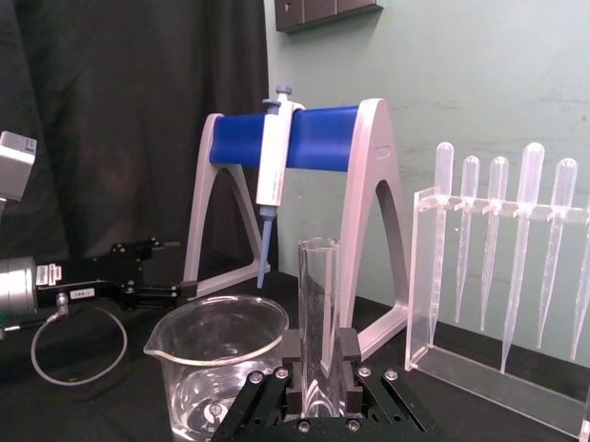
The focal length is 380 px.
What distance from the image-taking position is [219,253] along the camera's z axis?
796 mm

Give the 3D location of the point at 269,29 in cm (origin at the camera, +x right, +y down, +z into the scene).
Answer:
(-6.3, -47.3, 91.8)

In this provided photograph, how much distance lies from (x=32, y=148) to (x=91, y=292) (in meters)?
0.152

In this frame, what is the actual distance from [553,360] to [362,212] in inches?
10.69

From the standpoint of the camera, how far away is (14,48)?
62.9 cm

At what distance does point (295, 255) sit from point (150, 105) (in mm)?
537

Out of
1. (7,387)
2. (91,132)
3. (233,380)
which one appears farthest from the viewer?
(91,132)

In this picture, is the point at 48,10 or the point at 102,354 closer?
the point at 102,354

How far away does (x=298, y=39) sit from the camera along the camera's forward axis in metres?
0.877

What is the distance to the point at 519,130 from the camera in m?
0.638

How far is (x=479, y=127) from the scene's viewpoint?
676 mm

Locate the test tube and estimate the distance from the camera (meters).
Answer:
(317,306), 0.140 meters

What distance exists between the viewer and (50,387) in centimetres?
38.4

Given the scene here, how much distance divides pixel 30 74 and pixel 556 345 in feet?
3.468

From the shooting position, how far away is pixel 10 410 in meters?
0.357

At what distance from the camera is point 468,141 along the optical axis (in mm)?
695

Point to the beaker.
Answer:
(218, 358)

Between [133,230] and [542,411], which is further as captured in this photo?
[133,230]

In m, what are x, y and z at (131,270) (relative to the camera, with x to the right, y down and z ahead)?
(-0.175, 0.053, 0.398)
